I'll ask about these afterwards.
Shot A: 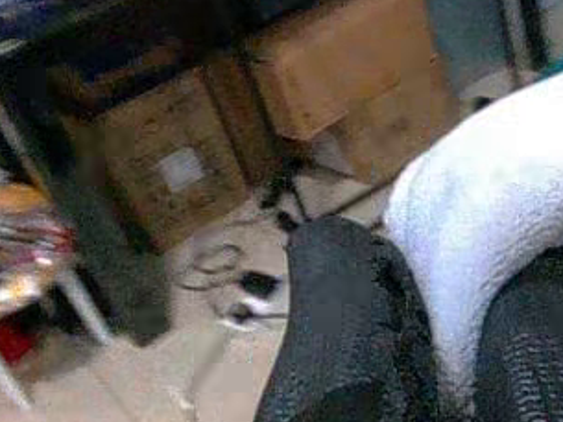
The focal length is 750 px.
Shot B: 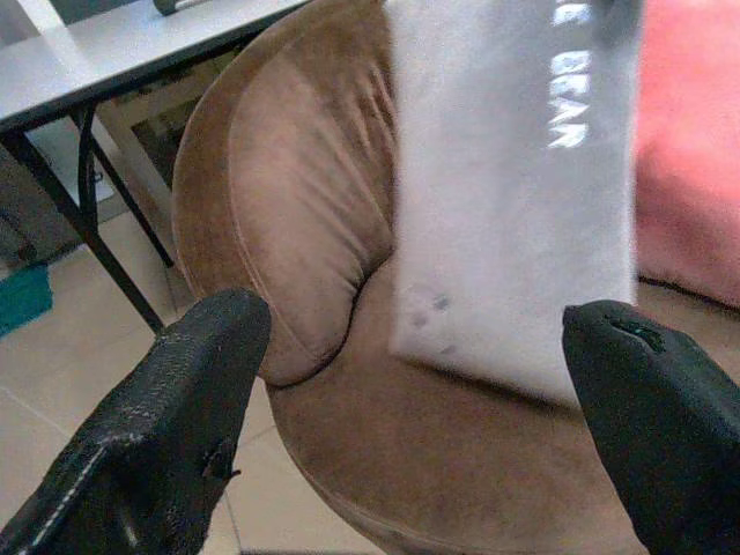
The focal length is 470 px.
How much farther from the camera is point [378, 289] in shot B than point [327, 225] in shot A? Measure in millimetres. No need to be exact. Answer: 616
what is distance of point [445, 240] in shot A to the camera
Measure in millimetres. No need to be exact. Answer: 74
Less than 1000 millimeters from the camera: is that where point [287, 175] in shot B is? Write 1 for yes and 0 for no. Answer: 1
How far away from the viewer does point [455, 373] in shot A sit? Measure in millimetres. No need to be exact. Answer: 71
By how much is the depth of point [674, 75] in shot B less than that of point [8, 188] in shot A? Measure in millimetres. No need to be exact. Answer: 880
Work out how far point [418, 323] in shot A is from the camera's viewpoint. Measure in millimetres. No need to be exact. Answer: 70
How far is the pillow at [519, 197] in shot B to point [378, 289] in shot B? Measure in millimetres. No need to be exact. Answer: 380
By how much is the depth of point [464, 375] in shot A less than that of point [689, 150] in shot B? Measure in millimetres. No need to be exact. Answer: 424
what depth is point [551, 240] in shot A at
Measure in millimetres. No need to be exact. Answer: 72
